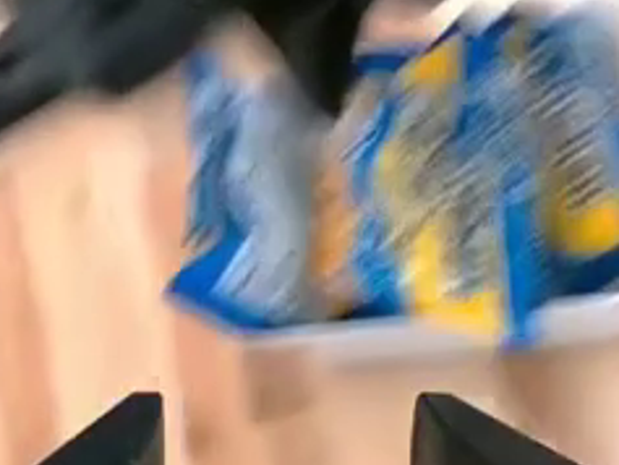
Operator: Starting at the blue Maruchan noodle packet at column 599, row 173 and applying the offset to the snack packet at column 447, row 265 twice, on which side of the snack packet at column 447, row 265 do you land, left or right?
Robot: left
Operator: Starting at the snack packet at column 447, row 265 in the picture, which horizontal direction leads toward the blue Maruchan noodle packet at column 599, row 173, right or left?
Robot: right
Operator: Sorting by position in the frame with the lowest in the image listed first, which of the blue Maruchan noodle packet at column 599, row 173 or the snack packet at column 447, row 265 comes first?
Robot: the snack packet
